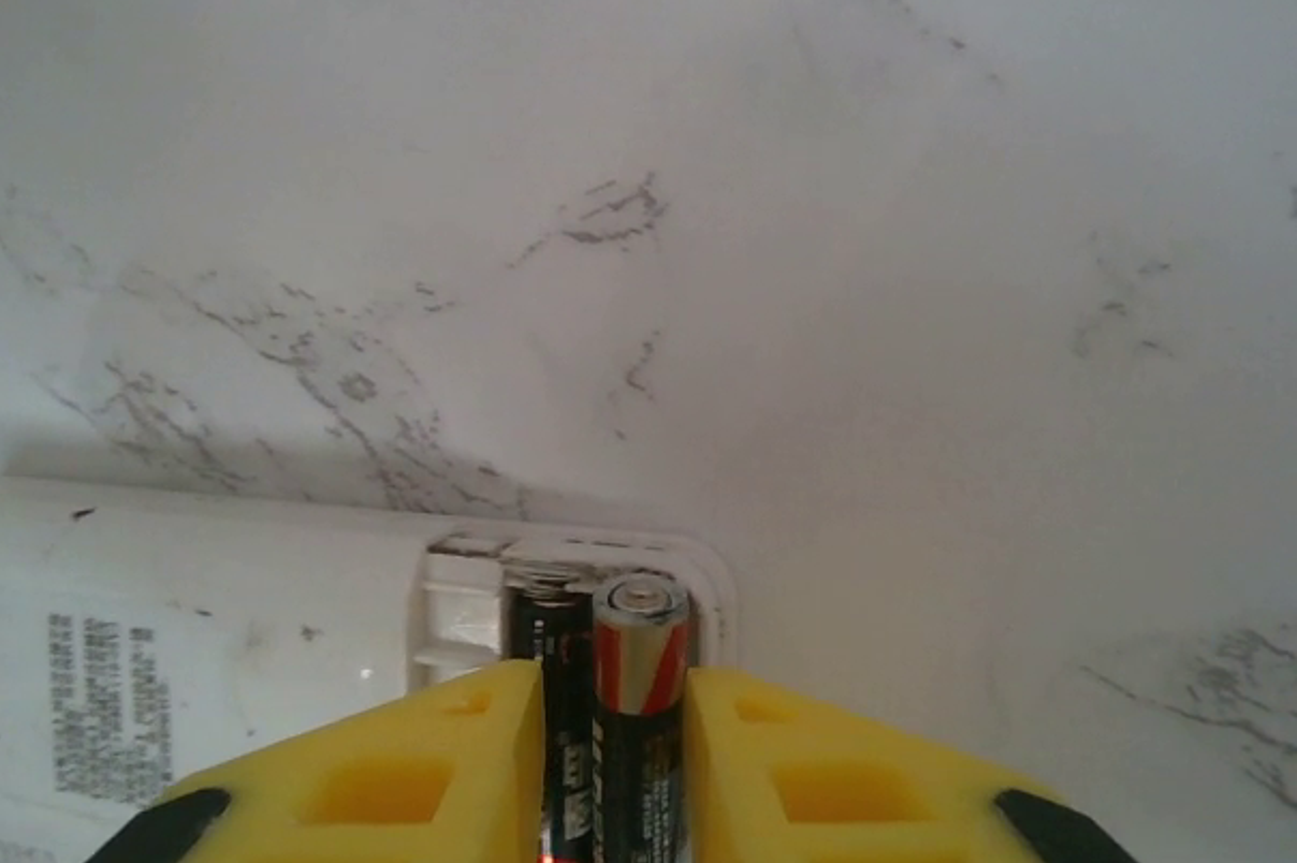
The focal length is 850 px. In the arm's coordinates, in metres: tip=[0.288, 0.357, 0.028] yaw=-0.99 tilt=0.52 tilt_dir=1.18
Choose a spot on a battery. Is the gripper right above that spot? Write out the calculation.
Battery: pixel (640, 608)
Spot straight below the gripper: (614, 706)
Offset right in the image ≈ 0.003 m
Offset up in the image ≈ 0.011 m
Image right, in the arm's axes = (cos(yaw), sin(yaw)) = (cos(-0.99), sin(-0.99)) = (0.549, -0.836)
Image up, in the arm's axes = (-sin(yaw), cos(yaw)) = (0.836, 0.549)
Move = offset right × image right + offset up × image up = 0.003 × (0.549, -0.836) + 0.011 × (0.836, 0.549) = (0.011, 0.004) m
New position = tip + move = (0.288, 0.357) + (0.011, 0.004) = (0.299, 0.361) m
Distance to move = √(0.011² + 0.004²) = 0.012 m
Lined up (within 0.02 m)? 0.012 < 0.02, so yes
